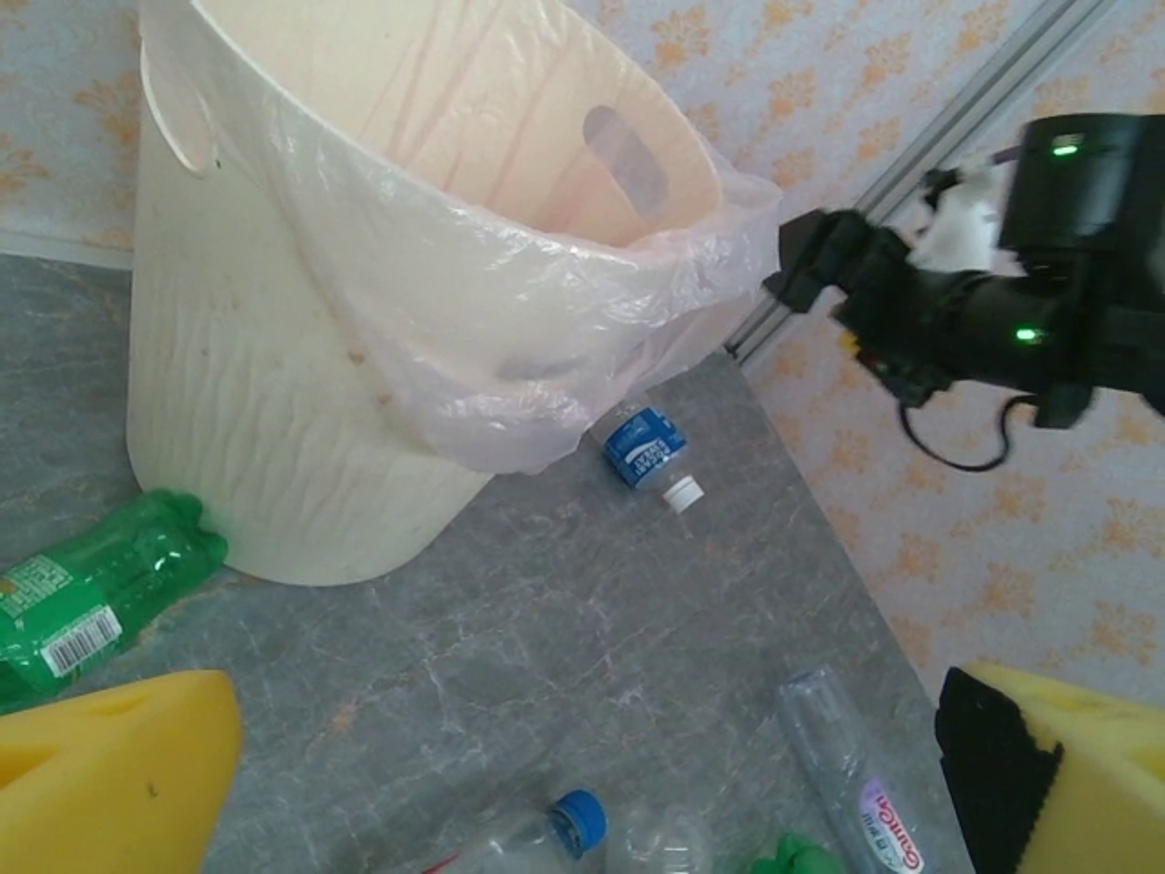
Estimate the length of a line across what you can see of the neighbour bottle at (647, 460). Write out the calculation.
Physical size ≈ 6.5 cm
Endpoints: (623, 480), (681, 433)
Size in pixels = sqrt((681 - 623)^2 + (480 - 433)^2) = 75 px
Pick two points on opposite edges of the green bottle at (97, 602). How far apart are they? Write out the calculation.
Physical size ≈ 5.8 cm
Endpoints: (60, 543), (126, 647)
Size in pixels = sqrt((126 - 60)^2 + (647 - 543)^2) = 123 px
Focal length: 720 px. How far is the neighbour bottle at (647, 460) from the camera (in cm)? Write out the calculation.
Depth = focal length * physical size / size in pixels = 720 * 6.5 / 75 = 62.4 cm
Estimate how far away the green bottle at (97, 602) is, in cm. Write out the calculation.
Depth = focal length * physical size / size in pixels = 720 * 5.8 / 123 = 34.0 cm
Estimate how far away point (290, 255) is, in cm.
24.7
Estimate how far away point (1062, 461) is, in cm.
66.6
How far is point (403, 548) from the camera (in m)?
0.440
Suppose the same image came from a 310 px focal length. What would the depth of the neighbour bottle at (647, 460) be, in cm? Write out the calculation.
Depth = focal length * physical size / size in pixels = 310 * 6.5 / 75 = 26.9 cm
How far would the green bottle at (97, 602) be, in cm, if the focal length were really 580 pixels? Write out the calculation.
Depth = focal length * physical size / size in pixels = 580 * 5.8 / 123 = 27.3 cm
